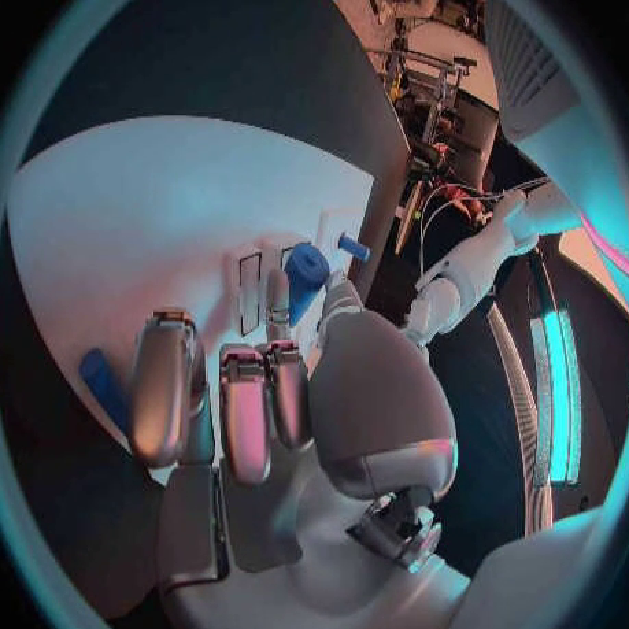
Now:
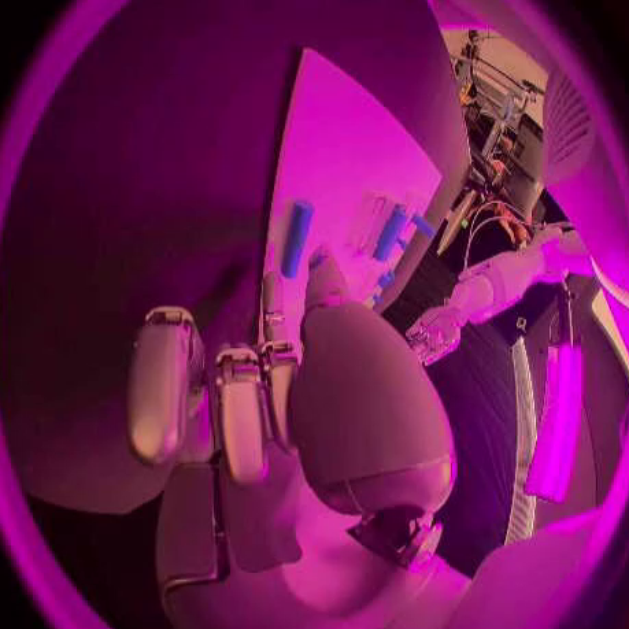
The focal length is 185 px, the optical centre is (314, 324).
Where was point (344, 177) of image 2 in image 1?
[160, 267]
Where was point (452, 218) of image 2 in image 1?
[404, 213]
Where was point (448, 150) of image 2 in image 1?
[374, 141]
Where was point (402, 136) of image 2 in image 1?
[269, 143]
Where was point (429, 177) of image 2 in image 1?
[353, 183]
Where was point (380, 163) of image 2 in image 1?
[233, 204]
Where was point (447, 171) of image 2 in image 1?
[380, 168]
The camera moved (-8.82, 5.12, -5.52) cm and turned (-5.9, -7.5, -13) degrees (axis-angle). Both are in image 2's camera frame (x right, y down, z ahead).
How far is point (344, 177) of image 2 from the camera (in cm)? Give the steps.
Same point in image 1: (160, 267)
Lens distortion: too large to triangulate
Estimated depth: about 13.7 cm
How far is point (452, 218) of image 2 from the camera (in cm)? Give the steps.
Same point in image 1: (404, 213)
Lens distortion: too large to triangulate
Estimated depth: about 129.2 cm
